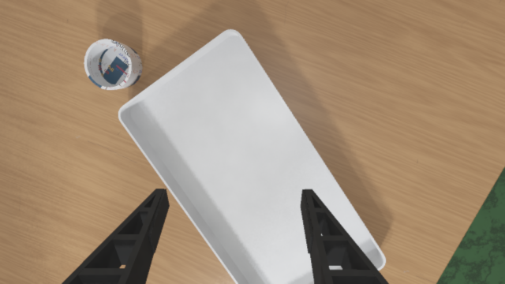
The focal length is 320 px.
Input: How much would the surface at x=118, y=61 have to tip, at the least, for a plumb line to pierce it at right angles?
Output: 0°.
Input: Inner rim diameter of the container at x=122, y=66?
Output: 3.8 centimetres.
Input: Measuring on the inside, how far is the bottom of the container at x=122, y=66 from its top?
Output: 2.0 centimetres.
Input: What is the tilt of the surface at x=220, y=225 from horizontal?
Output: 0°.
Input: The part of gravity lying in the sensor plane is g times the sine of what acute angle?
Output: 12°.
